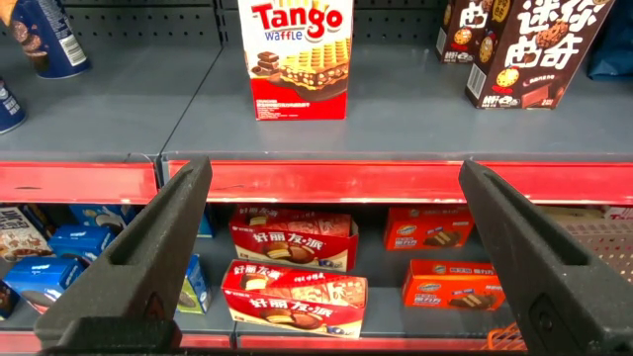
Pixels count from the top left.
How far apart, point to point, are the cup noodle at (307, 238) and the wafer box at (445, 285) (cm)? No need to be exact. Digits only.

26

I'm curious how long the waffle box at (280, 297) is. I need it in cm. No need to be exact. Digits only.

23

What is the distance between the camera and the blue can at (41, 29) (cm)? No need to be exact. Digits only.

39

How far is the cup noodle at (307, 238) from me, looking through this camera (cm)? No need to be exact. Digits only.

61

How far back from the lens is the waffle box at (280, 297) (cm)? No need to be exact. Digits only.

51

